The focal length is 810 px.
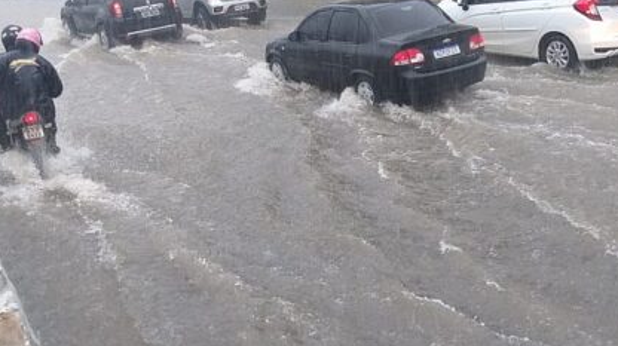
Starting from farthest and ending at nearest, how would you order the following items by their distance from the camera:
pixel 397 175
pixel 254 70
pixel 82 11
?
pixel 82 11, pixel 254 70, pixel 397 175

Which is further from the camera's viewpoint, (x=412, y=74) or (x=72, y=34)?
(x=72, y=34)

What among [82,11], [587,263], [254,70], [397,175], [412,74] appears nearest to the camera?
[587,263]

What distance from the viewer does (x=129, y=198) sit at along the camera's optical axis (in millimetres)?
8025

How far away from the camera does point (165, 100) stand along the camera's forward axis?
1246 centimetres

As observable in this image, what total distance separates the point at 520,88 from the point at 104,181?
5559 millimetres

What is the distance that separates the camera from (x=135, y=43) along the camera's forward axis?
1797 cm

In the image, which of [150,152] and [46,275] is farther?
[150,152]

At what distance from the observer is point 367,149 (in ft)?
28.9

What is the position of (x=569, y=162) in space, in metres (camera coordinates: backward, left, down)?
(-7.72, -2.51, -0.10)

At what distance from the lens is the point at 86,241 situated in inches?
276

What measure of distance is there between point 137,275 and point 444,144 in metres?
3.88

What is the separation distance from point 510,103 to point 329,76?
2.45m

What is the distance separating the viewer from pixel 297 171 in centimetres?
833

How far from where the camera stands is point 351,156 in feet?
28.3

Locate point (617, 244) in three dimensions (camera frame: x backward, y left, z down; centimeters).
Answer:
(-590, -226, 52)

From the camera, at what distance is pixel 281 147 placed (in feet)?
30.3

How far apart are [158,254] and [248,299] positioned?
4.16 feet

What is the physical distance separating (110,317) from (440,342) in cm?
228

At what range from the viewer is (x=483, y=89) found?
10813 millimetres

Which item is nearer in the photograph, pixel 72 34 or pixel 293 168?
pixel 293 168

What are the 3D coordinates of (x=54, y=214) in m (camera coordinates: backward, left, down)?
(-7.76, 2.43, 0.39)

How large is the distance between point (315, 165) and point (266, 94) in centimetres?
363
